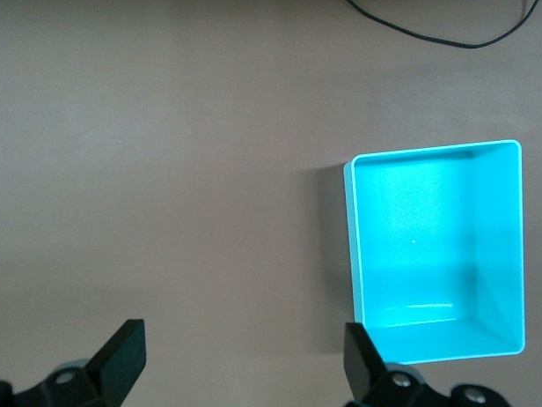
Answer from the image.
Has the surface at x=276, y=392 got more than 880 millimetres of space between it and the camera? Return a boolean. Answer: false
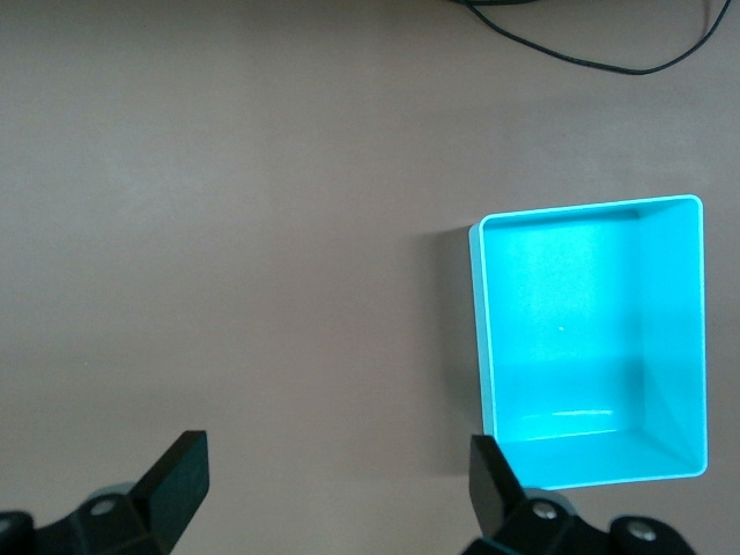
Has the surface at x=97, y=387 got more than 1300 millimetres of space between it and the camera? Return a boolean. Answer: false
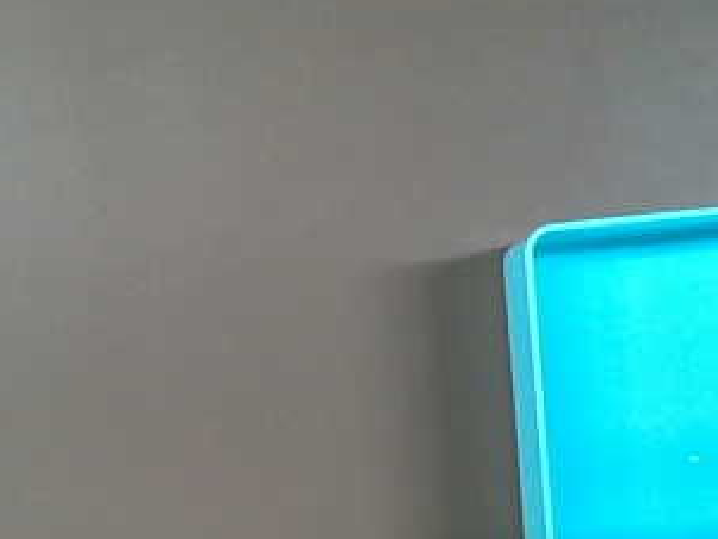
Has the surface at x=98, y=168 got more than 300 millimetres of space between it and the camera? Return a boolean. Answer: true
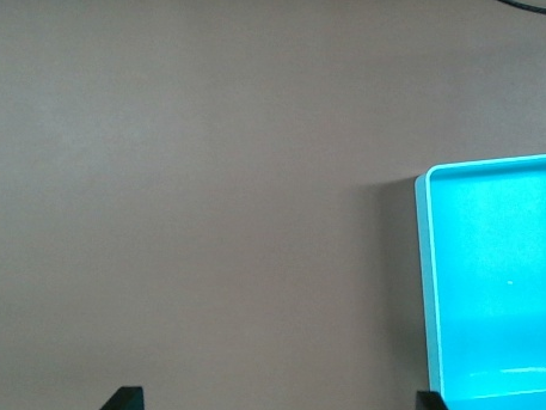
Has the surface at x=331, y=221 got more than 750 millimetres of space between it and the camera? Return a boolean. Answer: false
